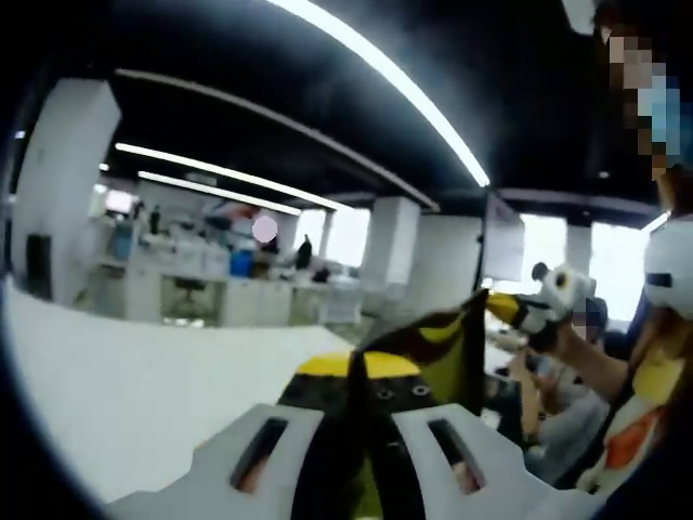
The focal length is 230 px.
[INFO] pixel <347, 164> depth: 409 centimeters.
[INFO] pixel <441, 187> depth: 435 centimeters.
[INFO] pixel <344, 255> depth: 635 centimeters.
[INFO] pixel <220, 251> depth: 220 centimeters.
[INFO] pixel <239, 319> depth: 225 centimeters.
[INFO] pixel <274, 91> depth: 217 centimeters.
